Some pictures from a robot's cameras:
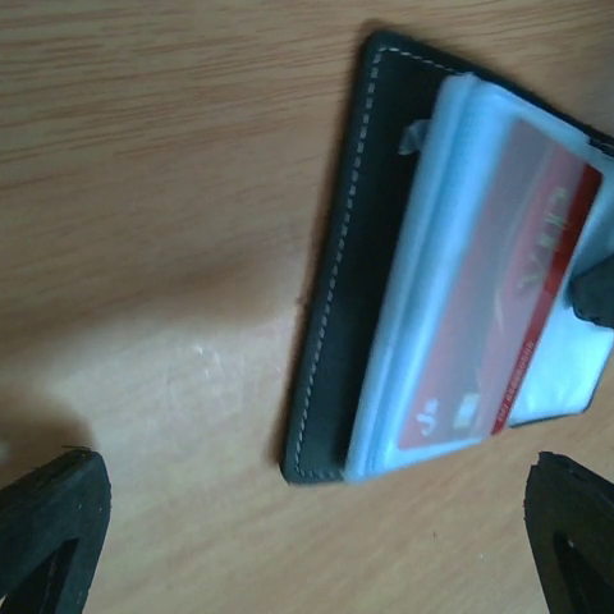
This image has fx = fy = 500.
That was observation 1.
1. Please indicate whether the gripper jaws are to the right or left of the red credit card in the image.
Left.
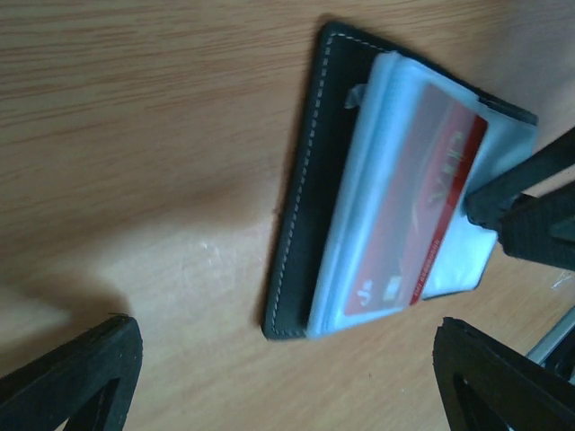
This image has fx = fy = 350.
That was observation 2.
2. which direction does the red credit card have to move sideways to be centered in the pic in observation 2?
Left.
